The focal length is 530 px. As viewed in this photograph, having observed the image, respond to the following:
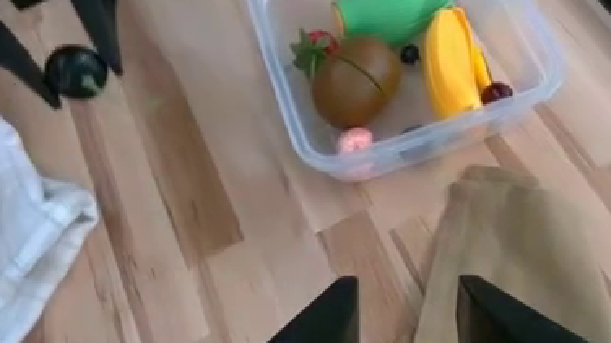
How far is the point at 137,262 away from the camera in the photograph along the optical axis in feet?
1.220

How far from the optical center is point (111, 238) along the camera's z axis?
1.259ft

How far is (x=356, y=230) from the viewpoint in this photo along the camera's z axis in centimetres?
35.1

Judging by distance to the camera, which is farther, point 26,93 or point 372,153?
point 26,93

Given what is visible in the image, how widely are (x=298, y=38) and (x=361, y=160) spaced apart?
145 mm

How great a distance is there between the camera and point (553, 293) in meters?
0.304

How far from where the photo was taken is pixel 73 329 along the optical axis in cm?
35.9

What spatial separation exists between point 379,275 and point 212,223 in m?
0.122

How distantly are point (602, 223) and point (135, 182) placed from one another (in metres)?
0.324

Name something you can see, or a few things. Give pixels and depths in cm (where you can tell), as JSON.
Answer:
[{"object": "yellow banana", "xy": [452, 59], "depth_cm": 35.2}, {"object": "clear tupperware", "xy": [402, 52]}]

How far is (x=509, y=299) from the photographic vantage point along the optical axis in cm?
8.8

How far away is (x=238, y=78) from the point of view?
423 mm

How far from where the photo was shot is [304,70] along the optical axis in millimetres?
398

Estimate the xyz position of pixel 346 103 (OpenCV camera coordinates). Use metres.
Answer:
(0.028, -0.045, 0.354)

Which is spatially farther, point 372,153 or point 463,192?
point 463,192

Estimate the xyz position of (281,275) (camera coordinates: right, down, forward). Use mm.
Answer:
(-15, 69, 348)

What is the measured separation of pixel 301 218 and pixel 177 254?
0.088 m

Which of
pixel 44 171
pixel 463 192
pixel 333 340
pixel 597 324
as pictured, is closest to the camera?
pixel 333 340
